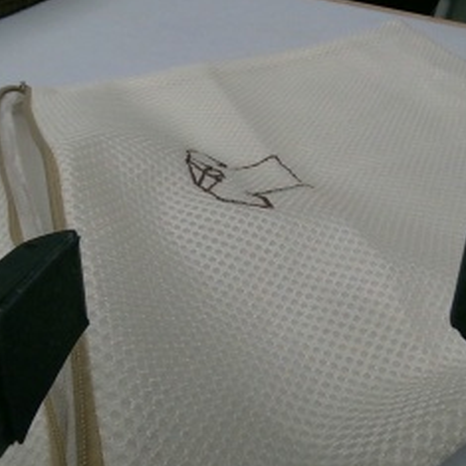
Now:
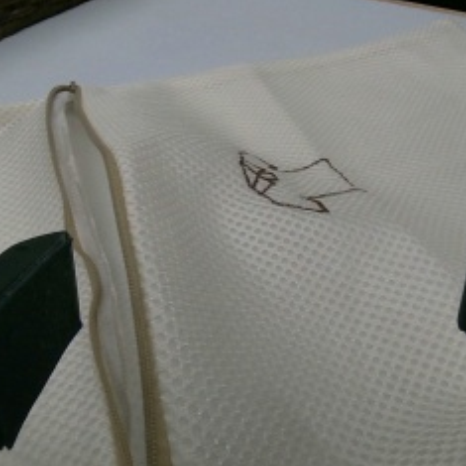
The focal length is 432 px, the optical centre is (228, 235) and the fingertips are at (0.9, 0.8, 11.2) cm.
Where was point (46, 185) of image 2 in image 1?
out of view
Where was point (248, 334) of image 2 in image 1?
[188, 327]
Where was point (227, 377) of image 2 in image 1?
[162, 371]
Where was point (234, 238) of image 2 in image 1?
[178, 235]
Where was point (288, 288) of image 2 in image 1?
[231, 282]
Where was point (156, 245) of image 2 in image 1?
[93, 242]
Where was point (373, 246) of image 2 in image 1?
[316, 240]
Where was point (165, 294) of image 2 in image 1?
[100, 290]
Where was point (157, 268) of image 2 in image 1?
[93, 265]
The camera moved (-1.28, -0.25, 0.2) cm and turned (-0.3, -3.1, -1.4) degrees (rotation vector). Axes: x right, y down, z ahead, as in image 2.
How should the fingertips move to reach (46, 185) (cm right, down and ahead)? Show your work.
Same point in image 1: out of view, so can't triangulate
Depth by eye ≈ 20.2 cm
Right of the camera = (x - centre x) · depth / focal length = (46 - 228) · 20.2 / 432 = -8.5 cm
Down from the camera = (y - centre y) · depth / focal length = (185 - 235) · 20.2 / 432 = -2.3 cm
Offset = (right, down, depth) - fingertips = (-8.5, -2.3, 20.2) - (0.9, 0.8, 11.2) = (-9.4, -3.1, 9.0) cm
Would closing now pinch that exact spot? no
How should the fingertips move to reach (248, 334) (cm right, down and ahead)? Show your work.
Same point in image 1: (188, 327)
Lens distortion: small
Corrected for the turn = (188, 327) rotated by (0.3, 3.1, 1.4) degrees = (209, 324)
Shift in x = 209 - 248 = -39 px
Pixels from centre = 209 - 228 = -19 px
Depth = (focal length · move right - pixels from centre · move ahead) / shift = (432 · (-1.28) - (-19) · 0.2) / (-39) = (-552.96 - (-3.8)) / (-39) = -549.16 / (-39) = 14.1 cm
Right of the camera = (x - centre x) · depth / focal length = (248 - 228) · 14.1 / 432 = 0.7 cm
Down from the camera = (y - centre y) · depth / focal length = (334 - 235) · 14.1 / 432 = 3.2 cm
Offset = (right, down, depth) - fingertips = (0.7, 3.2, 14.1) - (0.9, 0.8, 11.2) = (-0.2, 2.4, 2.9) cm
Would closing now pinch that exact spot? no
